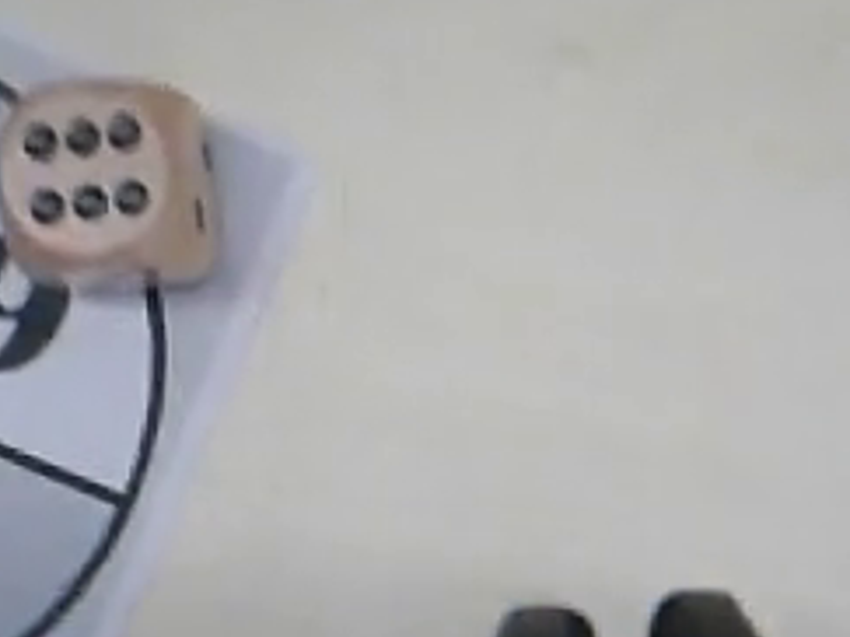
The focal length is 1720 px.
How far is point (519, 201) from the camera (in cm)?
29.2
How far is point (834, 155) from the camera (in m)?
0.292
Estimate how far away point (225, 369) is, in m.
0.292
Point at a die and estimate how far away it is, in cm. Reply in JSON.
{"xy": [103, 159], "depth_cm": 26.3}
